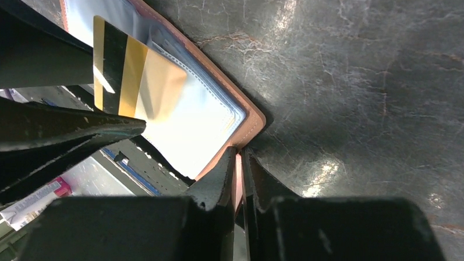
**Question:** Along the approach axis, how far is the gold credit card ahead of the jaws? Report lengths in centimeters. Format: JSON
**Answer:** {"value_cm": 3.1}

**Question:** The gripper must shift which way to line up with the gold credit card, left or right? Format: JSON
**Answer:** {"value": "left"}

